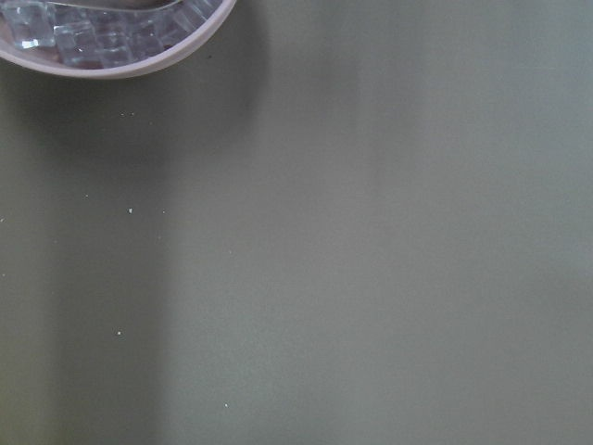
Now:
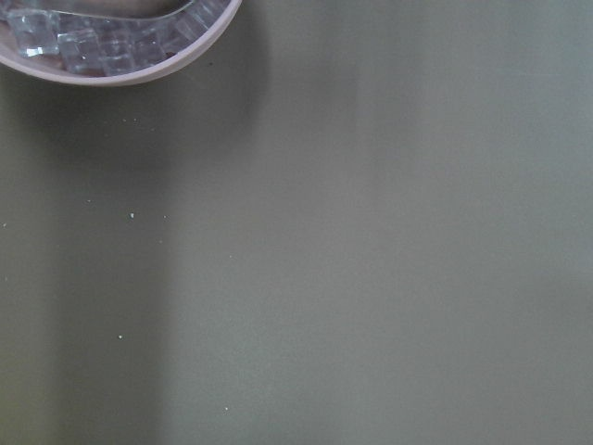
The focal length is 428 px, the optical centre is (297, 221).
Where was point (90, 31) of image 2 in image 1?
[86, 23]
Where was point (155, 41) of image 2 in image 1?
[153, 33]
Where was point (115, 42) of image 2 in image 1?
[112, 34]
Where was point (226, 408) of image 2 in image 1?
[226, 404]
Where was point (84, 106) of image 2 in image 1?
[82, 99]
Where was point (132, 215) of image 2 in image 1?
[130, 210]
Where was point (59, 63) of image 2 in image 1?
[55, 56]
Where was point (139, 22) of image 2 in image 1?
[137, 14]
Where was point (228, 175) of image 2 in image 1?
[227, 170]
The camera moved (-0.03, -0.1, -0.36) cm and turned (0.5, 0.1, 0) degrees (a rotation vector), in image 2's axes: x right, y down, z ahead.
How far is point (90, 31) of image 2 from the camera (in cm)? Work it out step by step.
Match in image 1: (86, 23)
Lens distortion: small
With the camera's turn undone = (86, 23) rotated by (-0.5, -0.1, 0) degrees = (86, 27)
Parallax in x = 86 - 90 = -4 px, too small to triangulate
Depth by eye ≈ 27.3 cm
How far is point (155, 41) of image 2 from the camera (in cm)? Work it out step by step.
Match in image 1: (153, 33)
Lens distortion: small
With the camera's turn undone = (153, 33) rotated by (-0.5, -0.1, 0) degrees = (153, 37)
Parallax in y = 37 - 41 = -4 px, too small to triangulate
Depth by eye ≈ 27.5 cm
